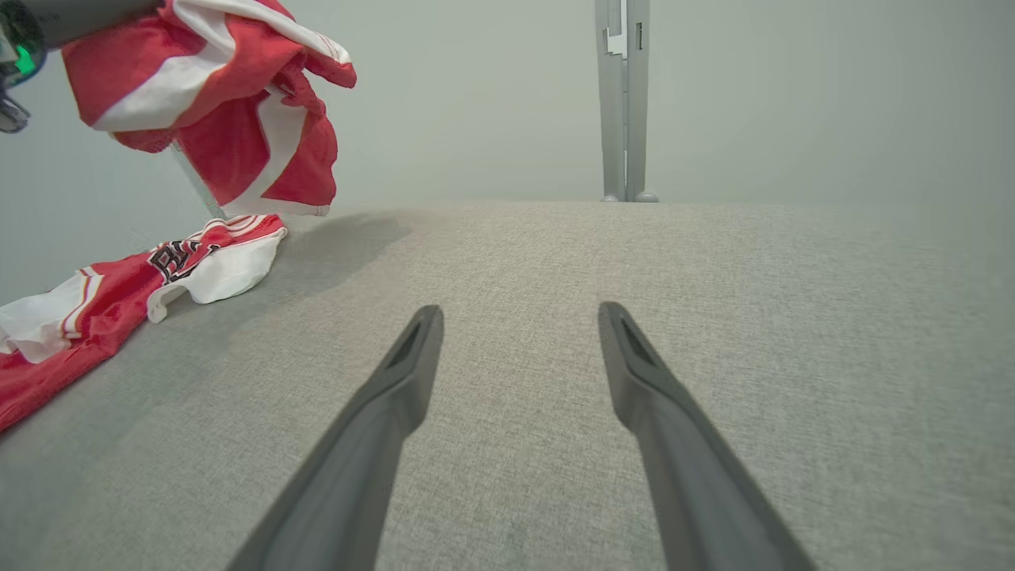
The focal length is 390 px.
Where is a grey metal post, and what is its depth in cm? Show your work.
Location: (624, 96)
Edges: (600, 102), (648, 100)
Size in the image = sqrt((648 - 600)^2 + (102 - 100)^2) = 48 px
Actual size ≈ 7.5 cm
Depth = focal length * actual size / size in the image = 390 * 7.5 / 48 = 60.9 cm
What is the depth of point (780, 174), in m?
0.60
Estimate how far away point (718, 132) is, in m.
0.60
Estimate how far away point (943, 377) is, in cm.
17.0
